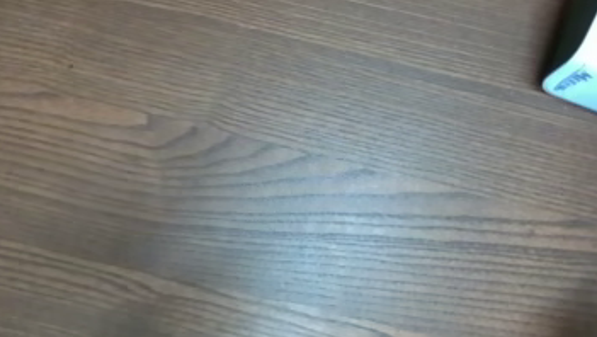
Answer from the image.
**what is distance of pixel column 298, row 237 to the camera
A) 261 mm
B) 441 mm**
B) 441 mm

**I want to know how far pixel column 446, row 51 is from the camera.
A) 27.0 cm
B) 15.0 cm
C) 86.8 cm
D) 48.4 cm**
D) 48.4 cm

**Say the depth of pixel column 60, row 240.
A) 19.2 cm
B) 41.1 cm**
B) 41.1 cm

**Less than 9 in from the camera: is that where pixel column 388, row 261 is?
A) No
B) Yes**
A) No

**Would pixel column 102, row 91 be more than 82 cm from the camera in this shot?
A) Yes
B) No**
B) No

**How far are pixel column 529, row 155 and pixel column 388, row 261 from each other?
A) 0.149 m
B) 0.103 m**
A) 0.149 m

